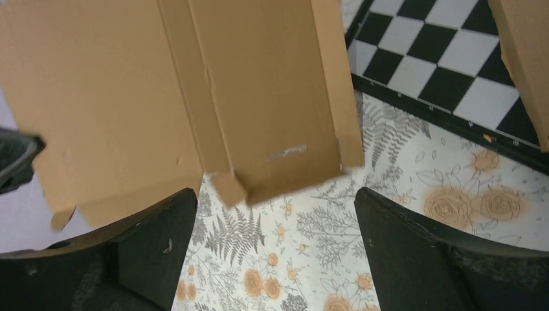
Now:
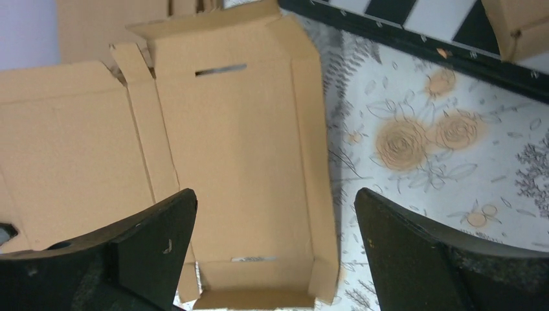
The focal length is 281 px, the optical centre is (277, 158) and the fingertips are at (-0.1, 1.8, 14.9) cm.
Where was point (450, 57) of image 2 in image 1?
[494, 142]
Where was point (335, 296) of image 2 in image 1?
out of view
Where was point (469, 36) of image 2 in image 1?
[511, 127]
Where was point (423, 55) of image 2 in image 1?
[469, 137]
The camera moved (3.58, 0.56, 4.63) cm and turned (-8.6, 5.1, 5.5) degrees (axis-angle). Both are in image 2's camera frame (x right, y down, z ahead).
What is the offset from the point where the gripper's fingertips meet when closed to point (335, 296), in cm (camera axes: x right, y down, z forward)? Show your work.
Same point in image 1: out of view, so can't triangulate
Depth by eye: about 27.7 cm
Right of the camera = (x - centre x) * depth / focal length = (335 - 277) * 27.7 / 281 = 5.7 cm
Down from the camera = (y - centre y) * depth / focal length = (296 - 158) * 27.7 / 281 = 13.6 cm
From the fingertips = (right, down, depth) - fingertips = (5.7, 13.6, 27.7) - (-0.1, 1.8, 14.9) = (5.8, 11.8, 12.8) cm
Between the fingers? no
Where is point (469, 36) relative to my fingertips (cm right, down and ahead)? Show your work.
Same point in image 1: (511, 127)
Lens distortion: small
With the camera's turn undone = (511, 127) rotated by (8.6, -5.1, -5.5) degrees = (472, 66)
Shift in y = 66 - 36 = 30 px
Pixels from centre = 66 - 158 = -92 px
Depth = (focal length * move down - pixels from centre * move ahead) / shift = (281 * 0.56 - (-92) * 4.63) / 30 = (157.36 - (-425.96)) / 30 = 583.32 / 30 = 19.4 cm
Right of the camera: about 13.4 cm
Down from the camera: about -8.6 cm
From the fingertips = (right, down, depth) - fingertips = (13.4, -8.6, 19.4) - (-0.1, 1.8, 14.9) = (13.5, -10.4, 4.5) cm
Between the fingers? no
